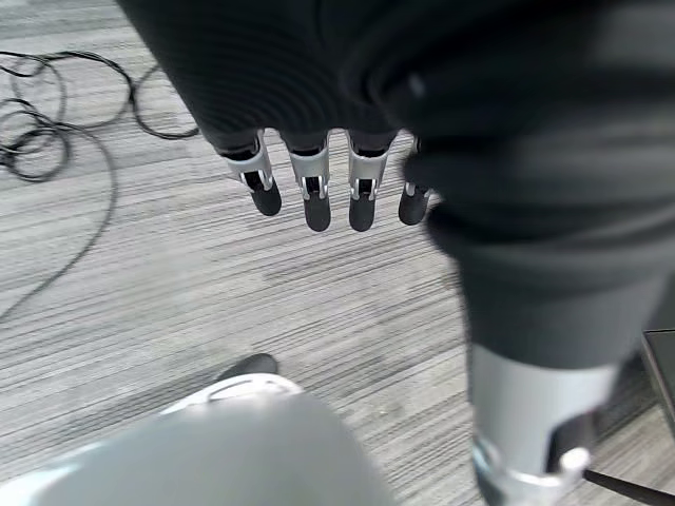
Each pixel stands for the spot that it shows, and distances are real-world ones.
<question>Measure the straight-line distance from pixel x=564, y=75 to pixel x=305, y=195. Tell me briefly.</question>
<answer>Just about 14.0 cm.</answer>
<question>Which of pixel x=305, y=195 or pixel x=564, y=75 is the shorter distance from the camera? Tell me briefly.</question>
<answer>The nearer one is pixel x=564, y=75.</answer>
<question>For this image, is pixel x=477, y=394 less than 10 cm away from the camera?</question>
<answer>yes</answer>
